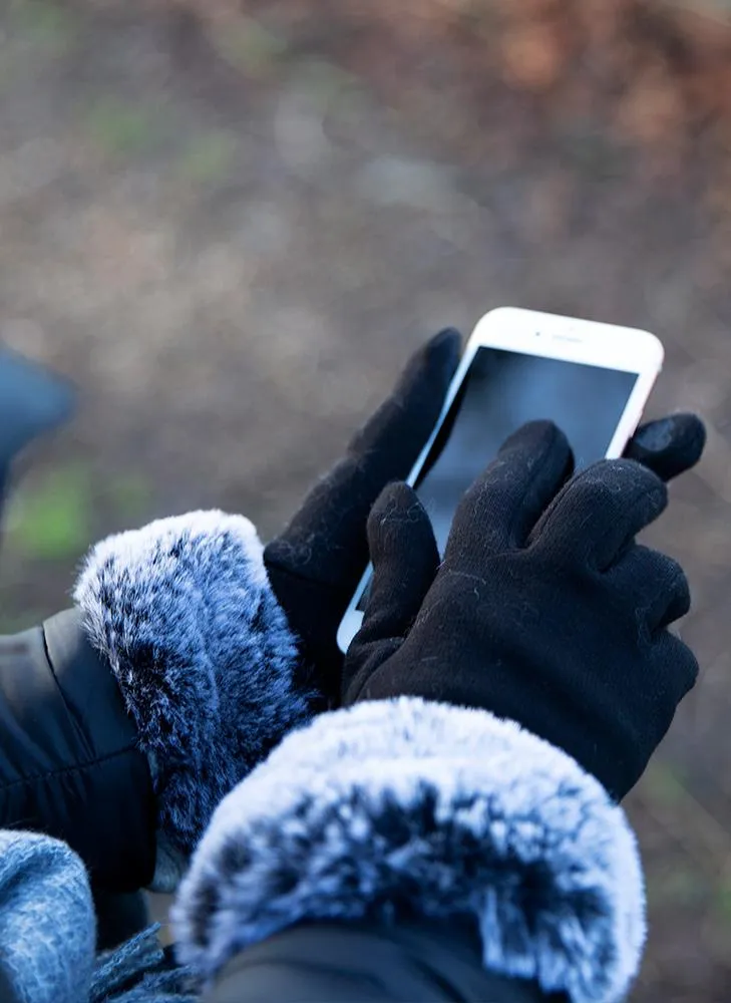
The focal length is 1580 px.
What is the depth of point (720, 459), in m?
0.781
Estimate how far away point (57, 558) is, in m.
0.788
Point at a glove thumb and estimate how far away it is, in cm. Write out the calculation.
Pixel: (398, 563)
Edges: (388, 637), (406, 484)
Size in the image = sqrt((406 - 388)**2 + (637 - 484)**2) = 154 px
Physical size ~ 5.1 cm
Depth = focal length * physical size / size in the image = 1580 * 5.1 / 154 = 52.3 cm
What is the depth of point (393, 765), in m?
0.425
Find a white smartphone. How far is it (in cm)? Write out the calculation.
Pixel: (521, 394)
Edges: (338, 632), (630, 328)
Size in the image = sqrt((630 - 338)**2 + (632 - 328)**2) = 422 px
Physical size ~ 16.5 cm
Depth = focal length * physical size / size in the image = 1580 * 16.5 / 422 = 61.8 cm
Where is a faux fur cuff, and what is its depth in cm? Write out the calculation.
Pixel: (195, 656)
Edges: (173, 518), (192, 849)
Size in the image = sqrt((192 - 173)**2 + (849 - 518)**2) = 332 px
Physical size ~ 11.3 cm
Depth = focal length * physical size / size in the image = 1580 * 11.3 / 332 = 53.8 cm
